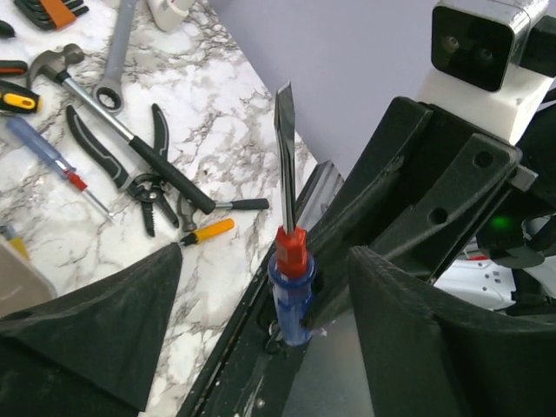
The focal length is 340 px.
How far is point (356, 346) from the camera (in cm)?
64.9
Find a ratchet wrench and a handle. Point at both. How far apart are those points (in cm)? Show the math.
Ratchet wrench: at (109, 89), depth ≈ 39.7 cm
Handle: at (161, 165), depth ≈ 40.5 cm
Gap in the image plane ≈ 10.8 cm
Depth gap = 40.5 - 39.7 = 0.8 cm
Total distance = sqrt(gap in the image plane^2 + depth gap^2) = sqrt(10.8^2 + 0.8^2) = 10.8 cm
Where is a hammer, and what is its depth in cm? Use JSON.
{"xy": [50, 64], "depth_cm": 34.9}
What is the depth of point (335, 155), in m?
0.739
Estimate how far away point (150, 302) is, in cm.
11.5
